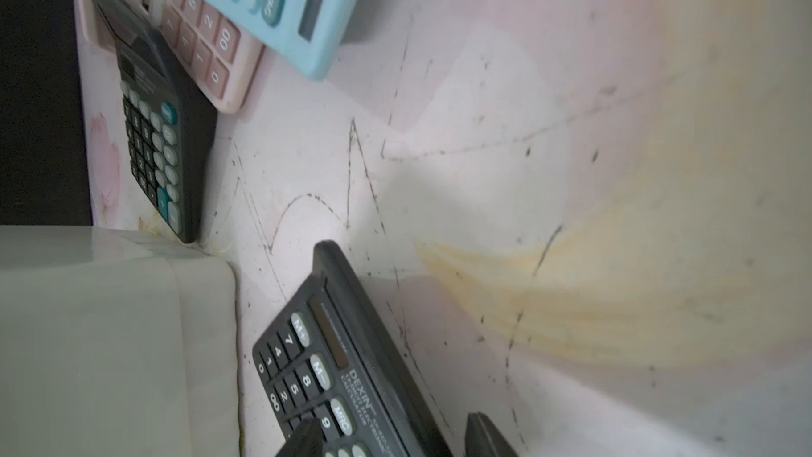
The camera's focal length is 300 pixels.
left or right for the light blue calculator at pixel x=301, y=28 left
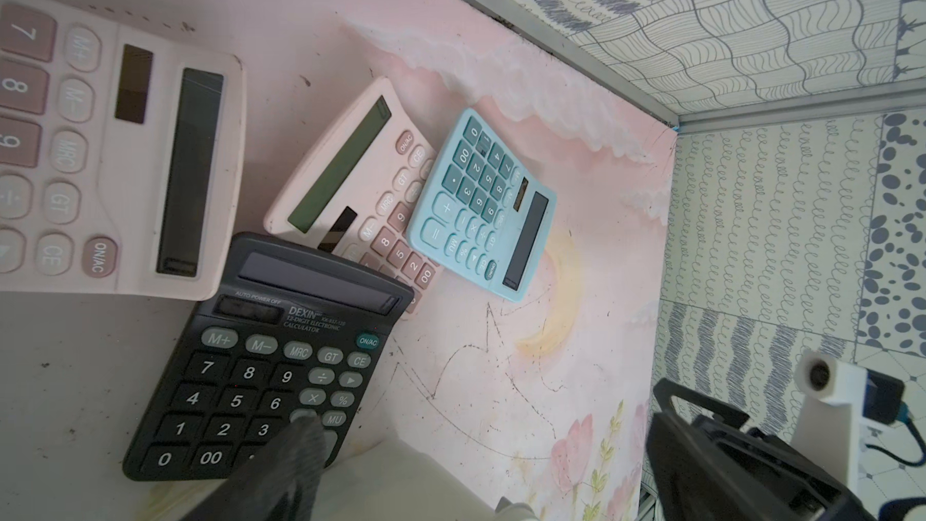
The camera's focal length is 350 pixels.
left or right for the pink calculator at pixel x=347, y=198 left
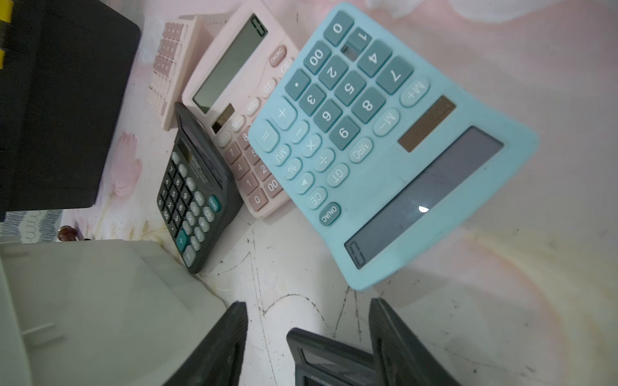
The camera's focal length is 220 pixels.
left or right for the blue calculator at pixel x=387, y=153 right
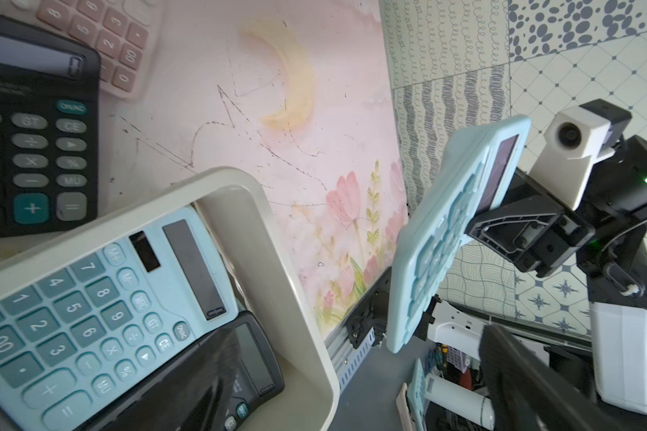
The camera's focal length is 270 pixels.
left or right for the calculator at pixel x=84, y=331 left
